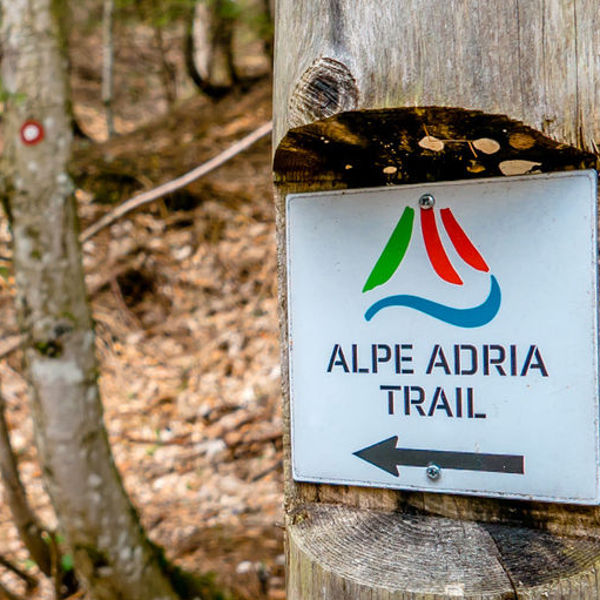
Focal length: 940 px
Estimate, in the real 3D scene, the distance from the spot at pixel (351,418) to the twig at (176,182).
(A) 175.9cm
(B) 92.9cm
B
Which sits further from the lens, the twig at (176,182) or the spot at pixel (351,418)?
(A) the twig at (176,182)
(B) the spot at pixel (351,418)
A
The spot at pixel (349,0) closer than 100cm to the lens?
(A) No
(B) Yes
B
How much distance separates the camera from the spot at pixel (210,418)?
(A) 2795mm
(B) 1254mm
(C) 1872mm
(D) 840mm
A
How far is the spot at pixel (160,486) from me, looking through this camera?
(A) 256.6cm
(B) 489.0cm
A
